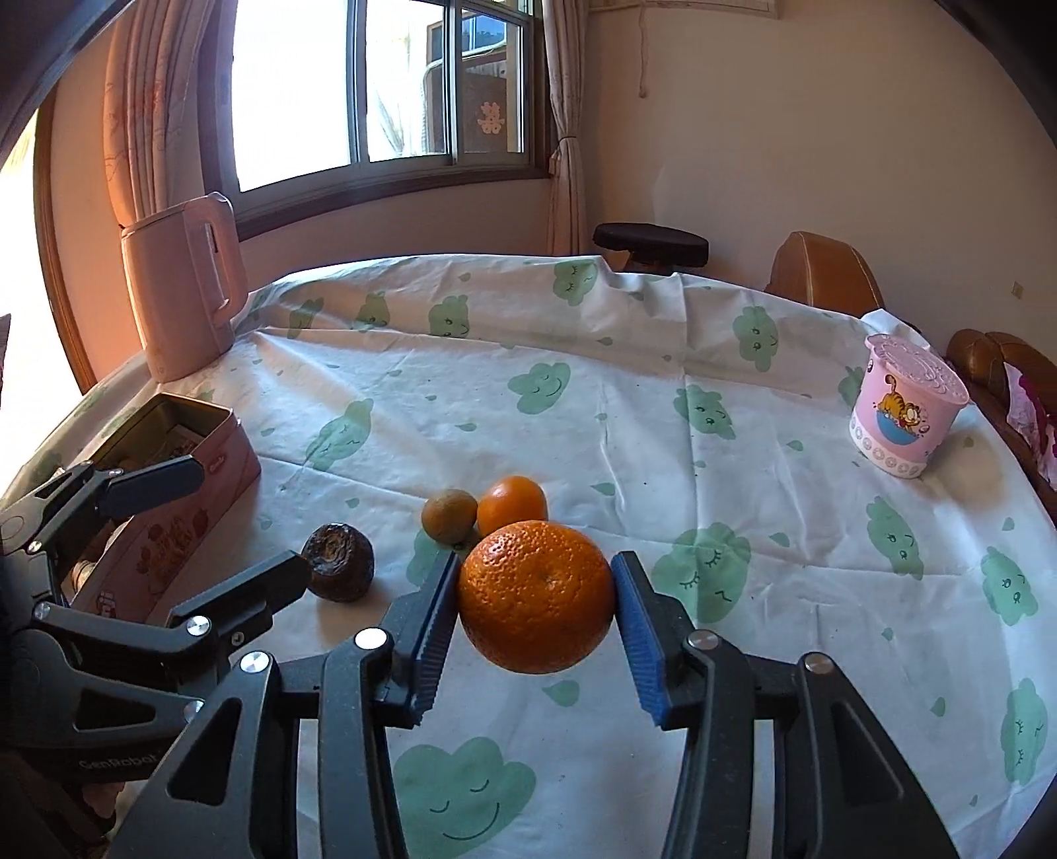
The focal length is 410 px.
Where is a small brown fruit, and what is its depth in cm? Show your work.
Position in the image: (449, 514)
Endpoints: (439, 542), (458, 489)
Apparent size = sqrt((458 - 439)^2 + (542 - 489)^2) = 56 px
Real size: about 2.7 cm
Depth = focal length * real size / apparent size = 410 * 2.7 / 56 = 19.8 cm
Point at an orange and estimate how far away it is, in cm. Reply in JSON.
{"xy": [537, 598], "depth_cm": 9.9}
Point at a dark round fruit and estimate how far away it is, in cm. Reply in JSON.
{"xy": [339, 556], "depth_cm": 16.2}
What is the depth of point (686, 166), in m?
1.741
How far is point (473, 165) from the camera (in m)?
1.533
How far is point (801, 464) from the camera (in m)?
0.236
